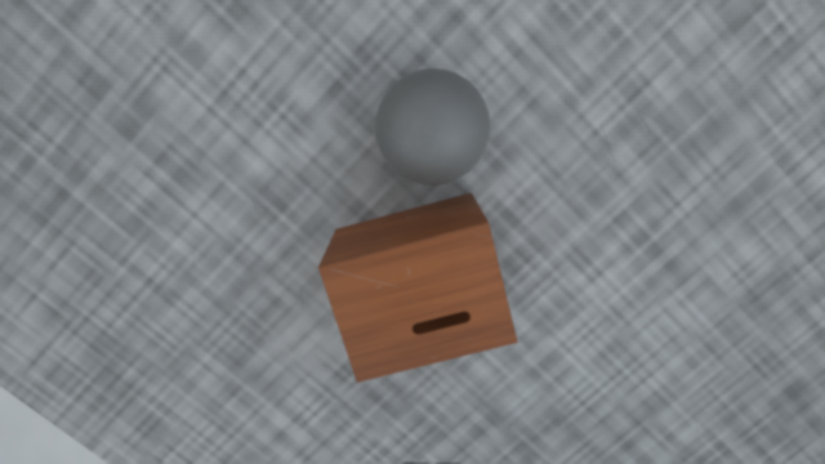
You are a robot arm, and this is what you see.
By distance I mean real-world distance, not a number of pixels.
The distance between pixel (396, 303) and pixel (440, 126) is 6.2cm.
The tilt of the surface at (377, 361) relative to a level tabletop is 0 deg.
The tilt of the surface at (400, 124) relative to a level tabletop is 35 deg.
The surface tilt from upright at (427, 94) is 53 deg.
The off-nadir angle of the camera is 15 deg.
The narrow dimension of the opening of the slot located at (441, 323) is 0.5cm.
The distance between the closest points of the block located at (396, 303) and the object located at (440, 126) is 1.1cm.
